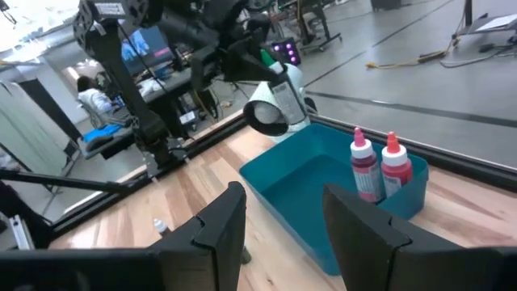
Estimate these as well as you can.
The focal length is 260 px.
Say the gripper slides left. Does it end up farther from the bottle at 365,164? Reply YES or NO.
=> YES
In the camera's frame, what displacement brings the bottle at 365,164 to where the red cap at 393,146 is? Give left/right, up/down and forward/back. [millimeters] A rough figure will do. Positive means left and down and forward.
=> -19, -24, -40
